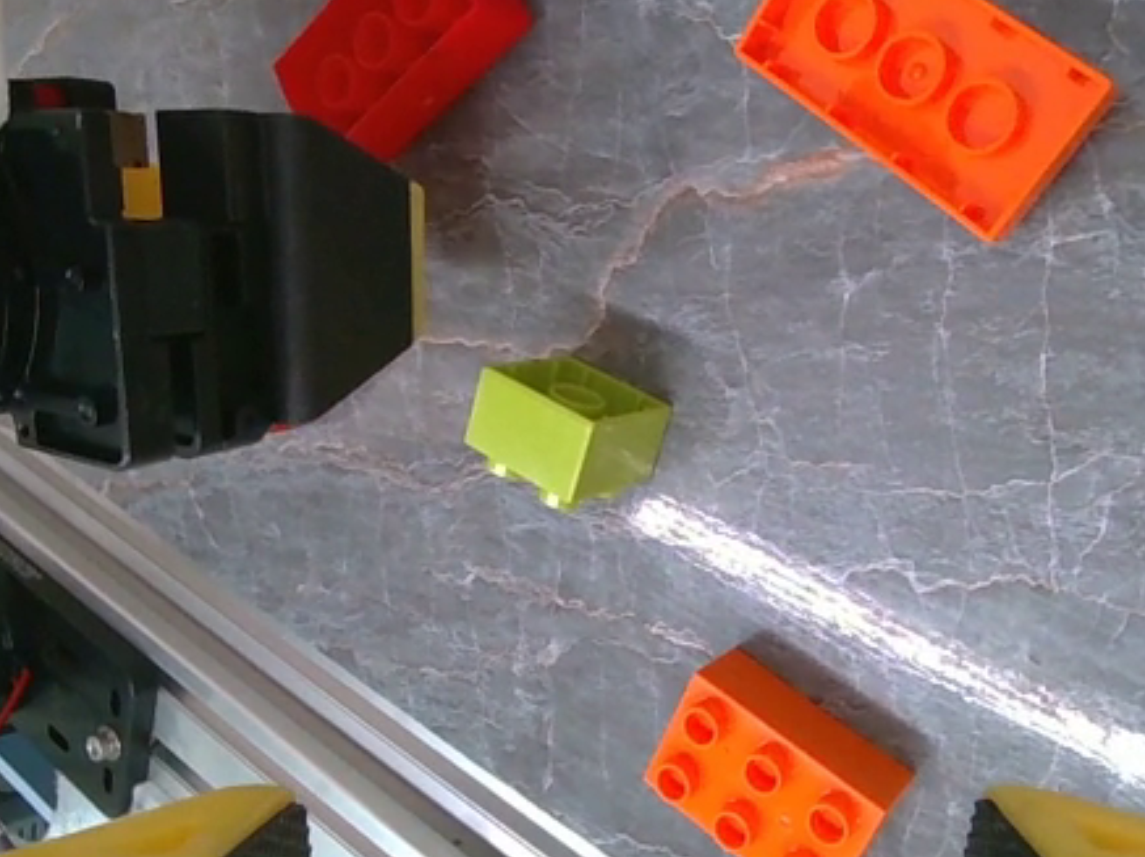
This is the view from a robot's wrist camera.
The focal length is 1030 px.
If this photo were flipped left-to-right, would the six-stud orange brick at x=779, y=779 appear to the right or left of the lime brick at x=567, y=428? -> left
If this photo were flipped top-to-bottom, would the lime brick at x=567, y=428 be to the left or right of the six-stud orange brick at x=779, y=779? -> left
After turning the picture upside down, would the lime brick at x=567, y=428 end up nearer the top edge than the six-stud orange brick at x=779, y=779? -> no
